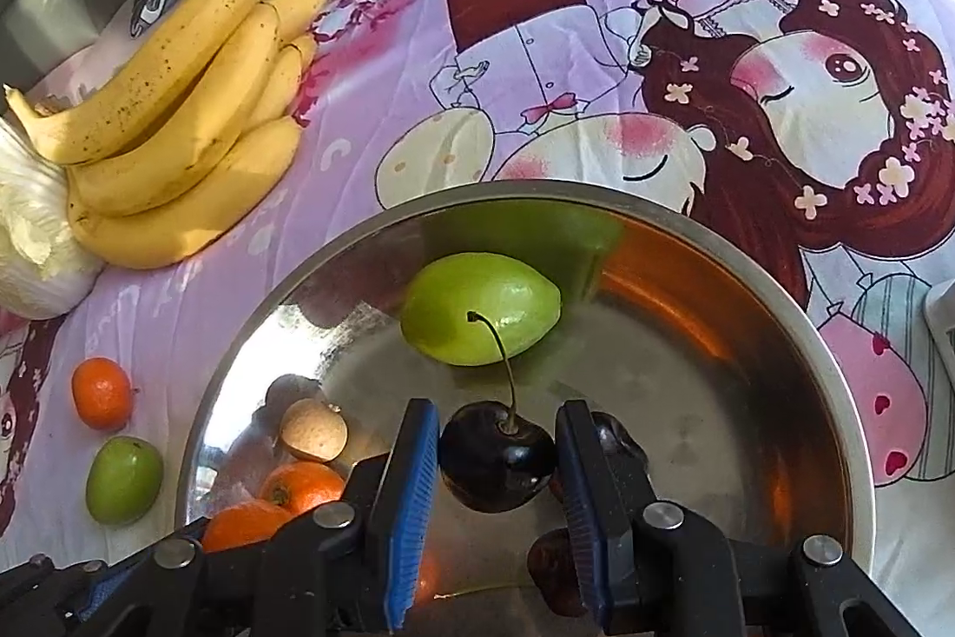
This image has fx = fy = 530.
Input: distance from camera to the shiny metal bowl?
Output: 17.0 cm
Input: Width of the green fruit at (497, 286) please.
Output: 3.7 cm
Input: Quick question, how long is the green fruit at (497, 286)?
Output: 5.4 cm
